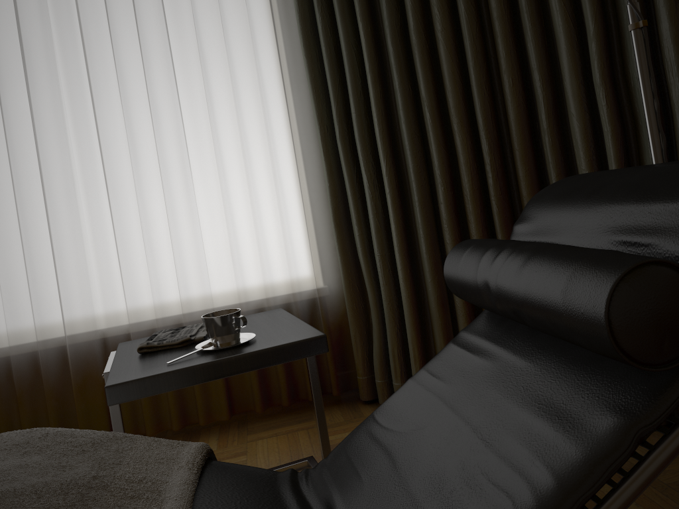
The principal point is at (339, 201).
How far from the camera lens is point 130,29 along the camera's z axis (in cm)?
236

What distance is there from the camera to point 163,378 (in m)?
1.28

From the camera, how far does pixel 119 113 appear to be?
2.34 meters

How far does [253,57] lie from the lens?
2.41 m

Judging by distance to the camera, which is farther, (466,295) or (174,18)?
(174,18)

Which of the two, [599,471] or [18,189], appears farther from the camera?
[18,189]

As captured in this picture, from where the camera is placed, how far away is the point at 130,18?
2361mm

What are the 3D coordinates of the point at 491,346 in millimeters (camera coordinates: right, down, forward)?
(270, 259, 1045)

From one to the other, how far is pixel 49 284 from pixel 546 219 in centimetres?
195

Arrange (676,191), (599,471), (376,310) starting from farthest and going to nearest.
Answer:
(376,310) → (676,191) → (599,471)

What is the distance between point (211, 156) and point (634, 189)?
5.89ft

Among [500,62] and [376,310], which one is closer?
[500,62]

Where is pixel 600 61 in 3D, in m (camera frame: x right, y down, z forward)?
(0.77, -0.42, 1.73)

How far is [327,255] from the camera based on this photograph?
8.01 feet

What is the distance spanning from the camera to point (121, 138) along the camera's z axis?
2.34 metres

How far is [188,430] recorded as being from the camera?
2404mm

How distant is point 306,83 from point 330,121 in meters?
0.23

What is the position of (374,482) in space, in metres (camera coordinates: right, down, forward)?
(0.06, 0.45, 0.94)

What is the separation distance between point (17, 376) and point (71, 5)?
145cm

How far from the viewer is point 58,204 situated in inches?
89.5

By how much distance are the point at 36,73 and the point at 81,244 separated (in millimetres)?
688

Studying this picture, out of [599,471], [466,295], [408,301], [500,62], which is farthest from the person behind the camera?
[408,301]

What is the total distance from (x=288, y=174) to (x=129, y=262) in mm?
723
